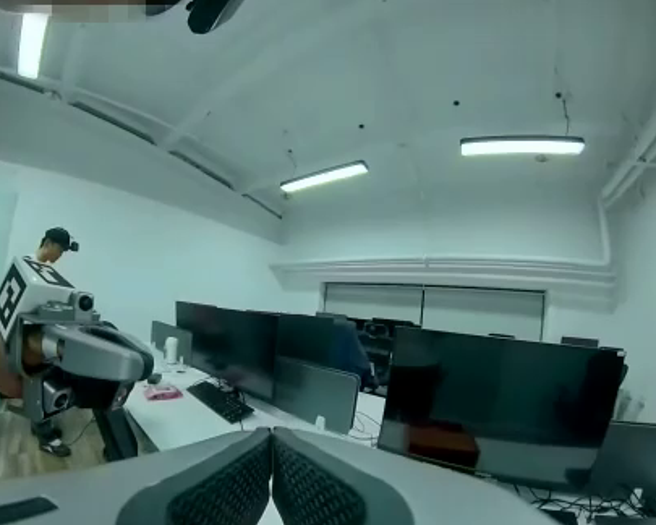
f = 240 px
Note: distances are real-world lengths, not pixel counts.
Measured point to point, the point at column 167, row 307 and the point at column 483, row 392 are 3.30 metres apart.
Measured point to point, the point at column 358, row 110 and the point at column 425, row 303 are 2.87 metres apart.
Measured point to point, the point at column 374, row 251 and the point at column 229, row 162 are 2.74 metres apart.
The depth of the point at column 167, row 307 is 2.70 metres.
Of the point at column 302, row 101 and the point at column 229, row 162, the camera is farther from the point at column 229, row 162.
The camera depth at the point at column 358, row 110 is 2.75 metres.
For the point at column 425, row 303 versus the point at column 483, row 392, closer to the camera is the point at column 483, row 392.
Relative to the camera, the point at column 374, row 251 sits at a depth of 4.13 metres.
